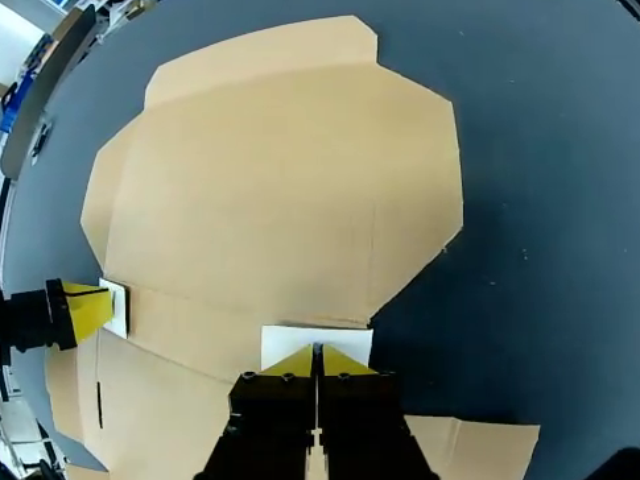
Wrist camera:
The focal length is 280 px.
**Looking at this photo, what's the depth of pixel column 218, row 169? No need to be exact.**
around 14 centimeters

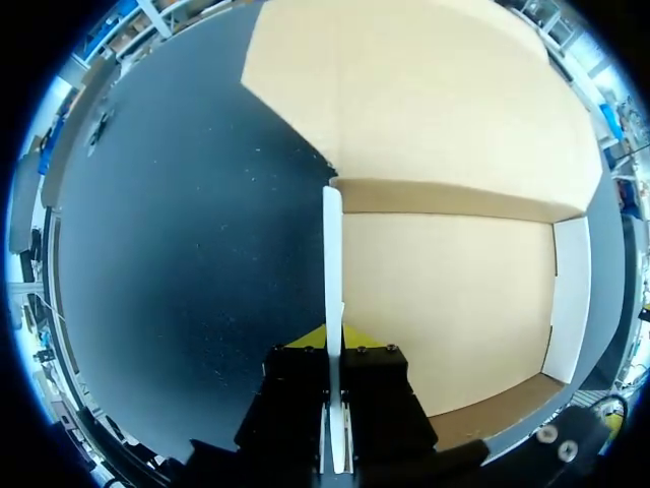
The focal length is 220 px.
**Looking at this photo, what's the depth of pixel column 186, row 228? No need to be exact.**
around 12 centimeters

